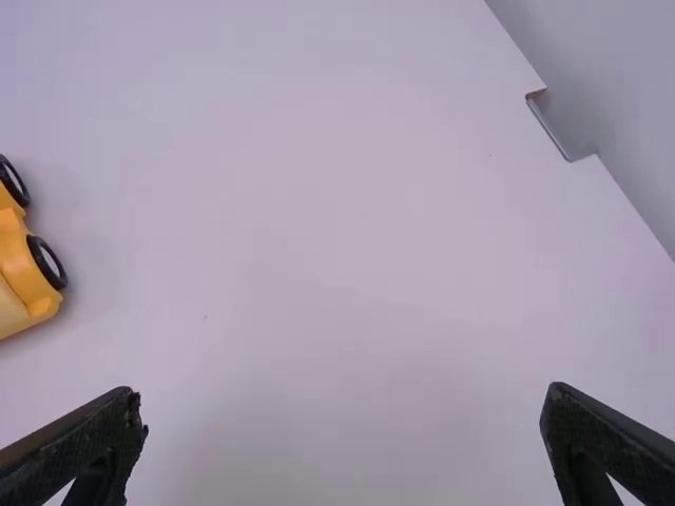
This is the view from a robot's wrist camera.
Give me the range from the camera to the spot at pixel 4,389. About 17.9 centimetres from the camera.
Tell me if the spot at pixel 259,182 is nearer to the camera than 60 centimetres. Yes.
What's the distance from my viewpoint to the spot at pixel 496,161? Around 29.1 centimetres.
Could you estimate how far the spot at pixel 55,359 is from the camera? Around 18.7 centimetres.
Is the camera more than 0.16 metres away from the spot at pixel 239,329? Yes.
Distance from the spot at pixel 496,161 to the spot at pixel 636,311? Close to 13.6 centimetres.
